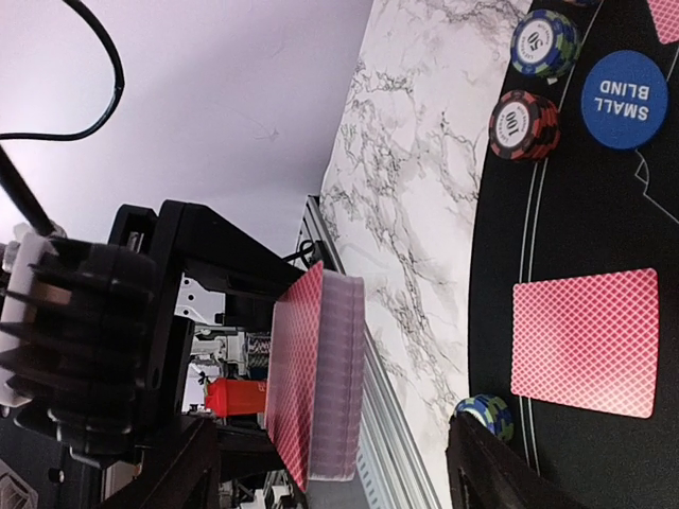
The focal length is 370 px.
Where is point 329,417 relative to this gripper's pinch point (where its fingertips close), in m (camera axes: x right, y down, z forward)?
(-0.002, -0.007, 0.000)

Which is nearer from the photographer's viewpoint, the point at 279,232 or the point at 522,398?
the point at 522,398

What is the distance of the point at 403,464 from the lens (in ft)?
0.928

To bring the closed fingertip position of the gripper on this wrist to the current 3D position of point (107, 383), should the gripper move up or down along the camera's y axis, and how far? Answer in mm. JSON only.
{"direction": "up", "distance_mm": 33}

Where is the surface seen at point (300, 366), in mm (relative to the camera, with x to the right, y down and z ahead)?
(-9, 34, 106)

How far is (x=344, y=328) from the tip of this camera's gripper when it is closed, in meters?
0.032

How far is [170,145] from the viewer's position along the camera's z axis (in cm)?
53.3

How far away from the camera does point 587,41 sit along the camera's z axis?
0.444 ft

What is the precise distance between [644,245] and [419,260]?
0.189 meters

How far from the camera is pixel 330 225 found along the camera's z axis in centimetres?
52.1

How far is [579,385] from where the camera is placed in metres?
0.139

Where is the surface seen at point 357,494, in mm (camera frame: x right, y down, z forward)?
(30, 284, 363)

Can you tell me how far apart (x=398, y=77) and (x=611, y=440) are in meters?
0.353

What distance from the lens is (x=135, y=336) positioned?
0.155 feet

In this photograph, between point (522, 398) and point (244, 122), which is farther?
point (244, 122)

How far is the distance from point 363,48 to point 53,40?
18.14 inches

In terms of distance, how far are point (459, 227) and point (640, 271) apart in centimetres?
13.9

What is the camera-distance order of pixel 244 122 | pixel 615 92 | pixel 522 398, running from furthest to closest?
pixel 244 122 > pixel 522 398 > pixel 615 92

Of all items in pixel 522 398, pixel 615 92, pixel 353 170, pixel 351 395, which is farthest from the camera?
pixel 353 170

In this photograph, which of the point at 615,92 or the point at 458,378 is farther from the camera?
the point at 458,378

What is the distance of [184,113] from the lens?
1.664 feet

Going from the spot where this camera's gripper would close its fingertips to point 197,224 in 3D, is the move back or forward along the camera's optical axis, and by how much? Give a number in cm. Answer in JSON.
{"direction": "forward", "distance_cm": 3.5}

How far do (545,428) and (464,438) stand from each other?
0.376ft

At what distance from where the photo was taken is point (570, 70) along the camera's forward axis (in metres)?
0.149

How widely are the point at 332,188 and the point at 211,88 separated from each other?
0.240m

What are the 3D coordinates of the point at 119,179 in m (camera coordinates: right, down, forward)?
(-0.361, -0.123, 0.545)

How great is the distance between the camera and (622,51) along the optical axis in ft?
0.374
